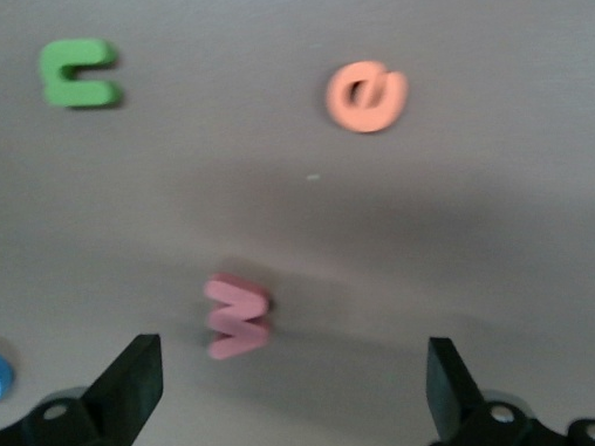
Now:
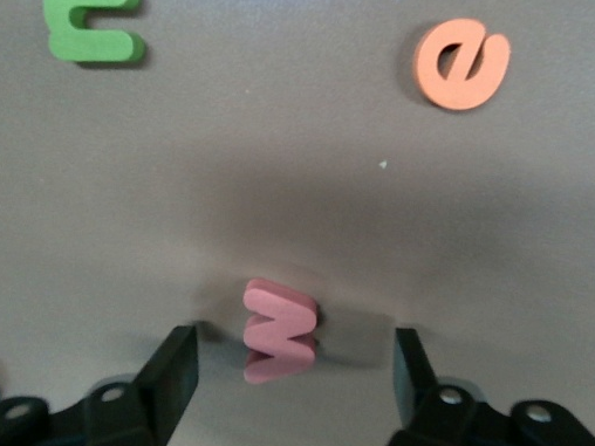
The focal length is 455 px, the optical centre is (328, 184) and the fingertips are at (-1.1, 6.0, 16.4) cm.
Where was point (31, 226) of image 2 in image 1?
[35, 236]
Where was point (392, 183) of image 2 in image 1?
[321, 191]
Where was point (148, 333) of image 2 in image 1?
[134, 318]
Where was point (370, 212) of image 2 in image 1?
[305, 215]
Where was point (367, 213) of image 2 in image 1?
[302, 216]
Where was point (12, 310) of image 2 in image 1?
[22, 305]
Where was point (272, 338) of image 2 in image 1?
[230, 321]
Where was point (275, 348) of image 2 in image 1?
[234, 329]
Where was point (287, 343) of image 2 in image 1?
[243, 324]
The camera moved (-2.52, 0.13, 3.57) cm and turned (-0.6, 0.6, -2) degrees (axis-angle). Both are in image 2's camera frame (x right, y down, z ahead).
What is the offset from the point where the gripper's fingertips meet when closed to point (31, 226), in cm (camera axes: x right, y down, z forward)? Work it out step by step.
Match in image 1: (35, 236)
Lens distortion: small
With the camera's turn undone = (35, 236) rotated by (0.6, -0.6, 2) degrees = (27, 221)
Shift in y = 221 - 226 = -5 px, too small to triangulate
Estimated depth ~ 14.6 cm
Right of the camera ~ -9.7 cm
Down from the camera ~ 1.4 cm
From the fingertips = (right, down, depth) - fingertips = (-9.7, 1.4, 14.6) - (-1.1, 6.0, 16.4) = (-8.6, -4.6, -1.8) cm
Would the fingertips close on that exact spot? no
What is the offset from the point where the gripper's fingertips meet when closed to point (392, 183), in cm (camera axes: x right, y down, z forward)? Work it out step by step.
Match in image 1: (321, 191)
Lens distortion: small
With the camera's turn undone = (321, 191) rotated by (0.6, -0.6, 2) degrees = (316, 186)
Shift in x = 316 - 392 = -76 px
Pixels from centre = 316 - 328 = -12 px
Depth = (focal length * move right - pixels from centre * move ahead) / shift = (455 * (-2.52) - (-12) * 3.57) / (-76) = (-1146.6 - (-42.84)) / (-76) = -1103.76 / (-76) = 14.5 cm
Right of the camera = (x - centre x) * depth / focal length = (392 - 328) * 14.5 / 455 = 2.0 cm
Down from the camera = (y - centre y) * depth / focal length = (183 - 184) * 14.5 / 455 = 0.0 cm
From the fingertips = (right, down, depth) - fingertips = (2.0, 0.0, 14.5) - (-1.1, 6.0, 16.4) = (3.1, -6.0, -1.9) cm
Would the fingertips close on that exact spot? no
